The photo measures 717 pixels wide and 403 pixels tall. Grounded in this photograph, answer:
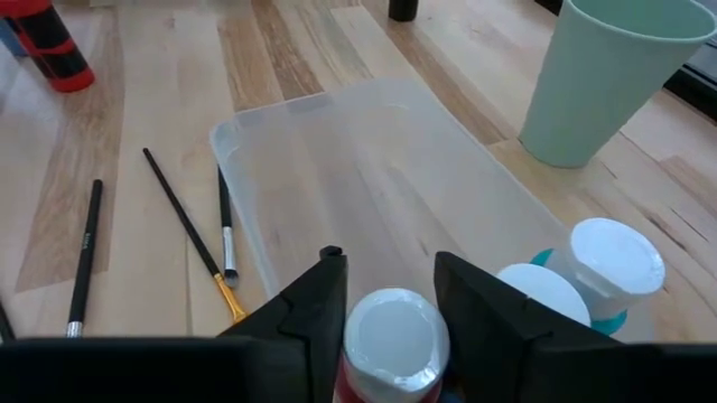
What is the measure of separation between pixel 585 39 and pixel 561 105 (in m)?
0.046

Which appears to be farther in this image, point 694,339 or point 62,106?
point 62,106

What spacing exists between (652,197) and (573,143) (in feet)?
0.232

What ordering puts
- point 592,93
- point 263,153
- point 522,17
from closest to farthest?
1. point 592,93
2. point 263,153
3. point 522,17

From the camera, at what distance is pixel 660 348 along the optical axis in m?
0.035

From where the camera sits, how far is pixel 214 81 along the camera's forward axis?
0.332 meters

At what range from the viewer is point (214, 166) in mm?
264

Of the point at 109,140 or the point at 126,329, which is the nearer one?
the point at 126,329

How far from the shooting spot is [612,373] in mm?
41

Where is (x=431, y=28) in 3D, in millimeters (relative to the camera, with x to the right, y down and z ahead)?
(84, -201, 414)

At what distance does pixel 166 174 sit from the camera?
0.258 m

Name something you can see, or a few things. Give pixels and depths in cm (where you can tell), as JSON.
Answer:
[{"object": "see-through plastic tray", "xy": [370, 168]}, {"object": "pale green cup", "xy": [605, 78], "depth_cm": 21.2}, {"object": "small round paint bottle", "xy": [392, 336], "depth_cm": 8.9}]

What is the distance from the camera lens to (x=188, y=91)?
1.050 feet

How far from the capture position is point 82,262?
207 mm

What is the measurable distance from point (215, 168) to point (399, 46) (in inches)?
9.36

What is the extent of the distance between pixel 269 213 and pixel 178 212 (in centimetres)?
5.8

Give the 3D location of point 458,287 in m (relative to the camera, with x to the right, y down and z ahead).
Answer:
(0.023, 0.019, 0.085)

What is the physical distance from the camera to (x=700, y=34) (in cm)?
20.4
